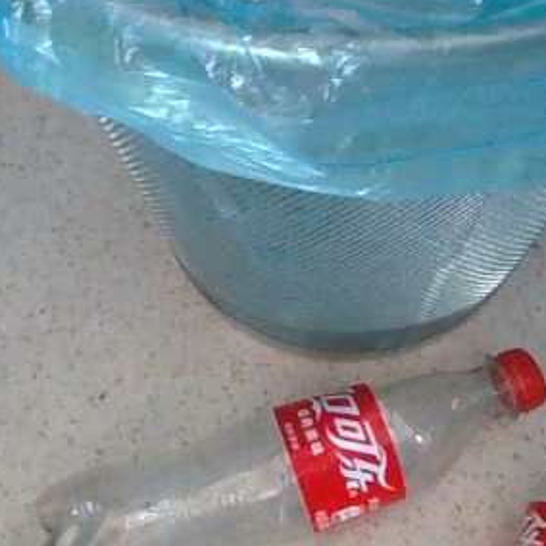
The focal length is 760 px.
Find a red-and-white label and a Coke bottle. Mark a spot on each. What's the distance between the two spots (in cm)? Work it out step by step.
Red-and-white label: pixel (337, 439), depth ~ 32.9 cm
Coke bottle: pixel (302, 468), depth ~ 32.6 cm
Gap across the image ~ 1.9 cm
Depth gap = 32.9 - 32.6 = 0.3 cm
Total distance = sqrt(gap across the image**2 + depth gap**2) = sqrt(1.9**2 + 0.3**2) = 1.9 cm
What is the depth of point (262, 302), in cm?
34.1
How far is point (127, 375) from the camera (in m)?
0.413
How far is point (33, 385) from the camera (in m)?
0.414
